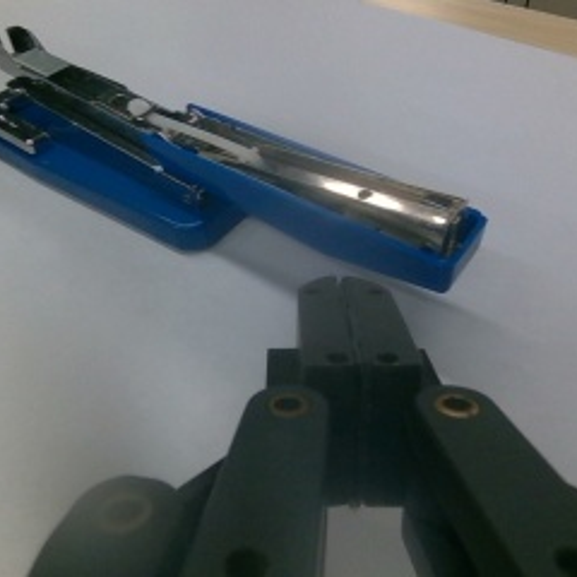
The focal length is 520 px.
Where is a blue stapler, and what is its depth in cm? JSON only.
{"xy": [179, 171], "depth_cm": 17.7}
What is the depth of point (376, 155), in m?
0.218
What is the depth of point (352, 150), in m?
0.220
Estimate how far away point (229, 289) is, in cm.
17.2
